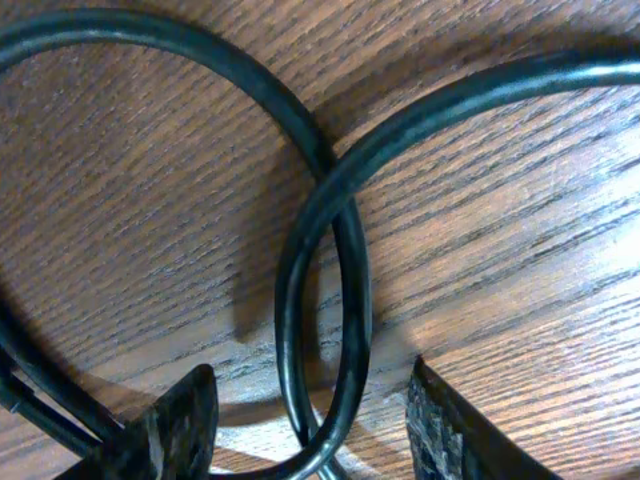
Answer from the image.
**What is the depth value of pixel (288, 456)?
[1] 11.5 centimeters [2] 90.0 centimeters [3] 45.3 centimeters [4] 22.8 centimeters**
[1] 11.5 centimeters

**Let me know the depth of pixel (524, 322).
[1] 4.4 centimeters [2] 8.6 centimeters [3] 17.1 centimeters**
[2] 8.6 centimeters

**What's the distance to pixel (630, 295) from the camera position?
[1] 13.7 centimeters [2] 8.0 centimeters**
[2] 8.0 centimeters

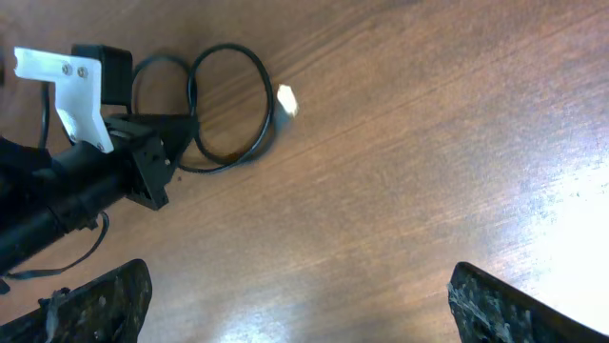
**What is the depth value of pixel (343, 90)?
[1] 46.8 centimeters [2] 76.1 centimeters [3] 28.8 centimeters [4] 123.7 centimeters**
[3] 28.8 centimeters

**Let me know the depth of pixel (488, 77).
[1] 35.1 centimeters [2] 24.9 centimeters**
[2] 24.9 centimeters

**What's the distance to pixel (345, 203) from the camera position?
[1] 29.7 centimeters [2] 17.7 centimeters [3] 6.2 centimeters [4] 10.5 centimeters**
[1] 29.7 centimeters

